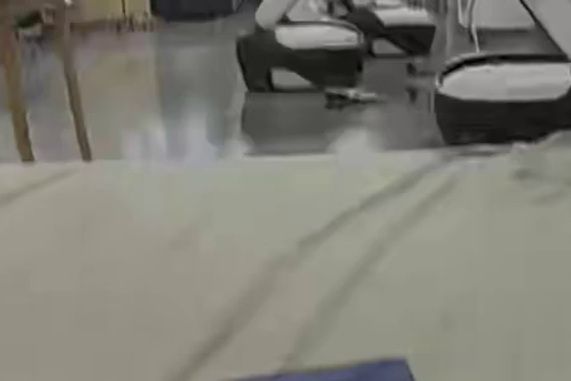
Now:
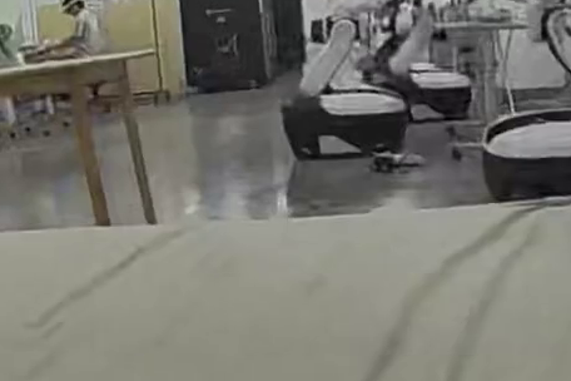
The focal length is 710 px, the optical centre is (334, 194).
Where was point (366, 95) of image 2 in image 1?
[323, 28]
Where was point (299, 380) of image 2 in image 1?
[122, 359]
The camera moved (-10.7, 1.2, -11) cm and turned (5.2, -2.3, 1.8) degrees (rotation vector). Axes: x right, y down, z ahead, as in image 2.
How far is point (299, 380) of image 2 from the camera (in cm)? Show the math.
In image 1: (122, 359)
Lens distortion: too large to triangulate
Depth ≈ 62.9 cm
